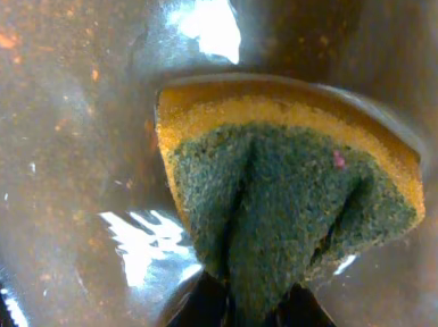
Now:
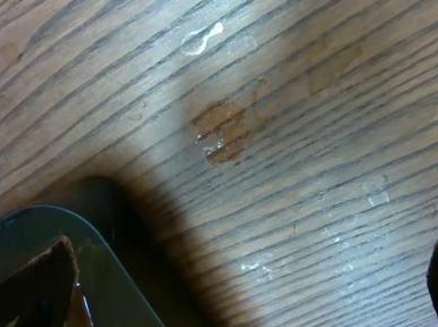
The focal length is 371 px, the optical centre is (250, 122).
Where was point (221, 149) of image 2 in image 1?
out of view
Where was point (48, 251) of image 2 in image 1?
on the gripper
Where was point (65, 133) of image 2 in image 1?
out of view
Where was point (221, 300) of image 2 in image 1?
out of view
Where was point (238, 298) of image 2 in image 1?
out of view
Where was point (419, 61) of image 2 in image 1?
out of view
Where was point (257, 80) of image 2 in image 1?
out of view
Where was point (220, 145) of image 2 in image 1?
out of view
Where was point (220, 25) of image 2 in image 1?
out of view
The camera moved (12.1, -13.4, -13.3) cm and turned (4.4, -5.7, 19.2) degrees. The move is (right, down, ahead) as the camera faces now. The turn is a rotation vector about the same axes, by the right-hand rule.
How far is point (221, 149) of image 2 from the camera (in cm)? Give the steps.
Match in image 1: out of view, so can't triangulate
Depth by eye ≈ 17.9 cm
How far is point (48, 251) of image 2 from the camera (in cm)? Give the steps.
Match in image 1: it moves with the camera, so can't triangulate
Depth by eye ≈ 8.3 cm
